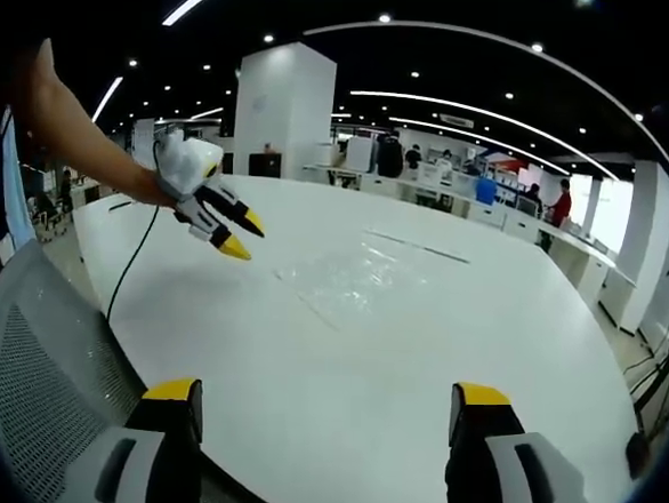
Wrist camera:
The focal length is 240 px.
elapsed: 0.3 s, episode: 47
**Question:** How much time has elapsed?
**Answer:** 0.3 s

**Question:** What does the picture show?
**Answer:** A hand-held gripper with yellow tips reaches over a white table with clear plastic on it, in a large office.

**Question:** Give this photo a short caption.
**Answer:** Gripper over a white office table

**Question:** Camera distance of the spot at pixel 289,440? In m, please.
**Answer:** ~0.14 m

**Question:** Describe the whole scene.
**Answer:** A large white table with crumpled clear plastic on it fills the foreground, with yellow-tipped gripper fingers at the bottom edge and an arm with another gripper at the left. Behind it is an open office with white pillars, desks and several people. The ceiling is dark, with strip lights and small round lights.

**Question:** Measure how far the white column near 284,112 and the bag near 356,279 are from each other. In m, please.
**Answer:** ~2.79 m

**Question:** I'm trying to figure out how much farther back the bag near 356,279 is than the spot at pixel 136,318. Any idea? In m, please.
**Answer:** ~0.17 m

